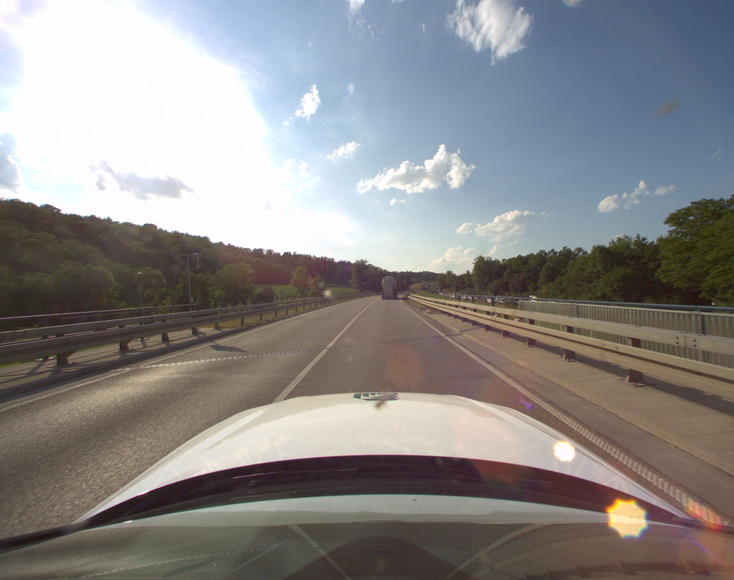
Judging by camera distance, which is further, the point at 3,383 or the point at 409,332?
the point at 409,332

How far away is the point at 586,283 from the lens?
6704 centimetres

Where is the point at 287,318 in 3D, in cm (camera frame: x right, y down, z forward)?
(-489, 173, 1583)

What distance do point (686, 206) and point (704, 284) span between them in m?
15.9

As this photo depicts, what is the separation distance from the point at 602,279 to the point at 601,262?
11.5 ft

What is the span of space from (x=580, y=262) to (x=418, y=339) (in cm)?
7694

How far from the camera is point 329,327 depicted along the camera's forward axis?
11.8m

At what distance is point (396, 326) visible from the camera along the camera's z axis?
12021 mm

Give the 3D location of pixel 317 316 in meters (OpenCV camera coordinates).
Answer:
(-3.39, 1.70, 16.89)

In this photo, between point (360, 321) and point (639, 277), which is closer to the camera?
point (360, 321)

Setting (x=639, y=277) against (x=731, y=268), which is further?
(x=639, y=277)

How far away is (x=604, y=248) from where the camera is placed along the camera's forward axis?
58.3 metres

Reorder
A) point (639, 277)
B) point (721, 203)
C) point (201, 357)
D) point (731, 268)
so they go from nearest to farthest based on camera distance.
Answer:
point (201, 357)
point (731, 268)
point (721, 203)
point (639, 277)

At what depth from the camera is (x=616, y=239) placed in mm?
76509

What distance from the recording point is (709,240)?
117 ft

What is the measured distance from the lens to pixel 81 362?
19.7 feet

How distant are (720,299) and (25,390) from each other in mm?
57496

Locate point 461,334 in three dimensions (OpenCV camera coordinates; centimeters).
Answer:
(307, 155, 942)

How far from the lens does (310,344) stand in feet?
26.4

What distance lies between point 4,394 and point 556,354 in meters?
9.52

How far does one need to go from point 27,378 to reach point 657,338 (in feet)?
32.8

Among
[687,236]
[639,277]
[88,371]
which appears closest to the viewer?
[88,371]

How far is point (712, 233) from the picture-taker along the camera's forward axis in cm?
3727
